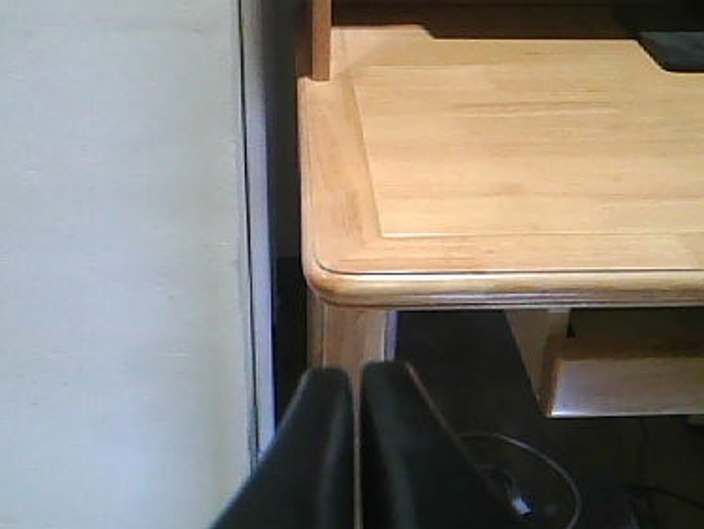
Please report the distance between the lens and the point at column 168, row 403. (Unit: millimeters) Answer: 923
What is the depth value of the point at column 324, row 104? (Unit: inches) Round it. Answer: 29
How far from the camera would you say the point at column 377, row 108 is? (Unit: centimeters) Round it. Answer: 72
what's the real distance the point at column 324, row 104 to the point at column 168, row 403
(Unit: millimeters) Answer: 363
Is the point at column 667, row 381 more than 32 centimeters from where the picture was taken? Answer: yes
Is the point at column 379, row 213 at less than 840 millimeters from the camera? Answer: yes
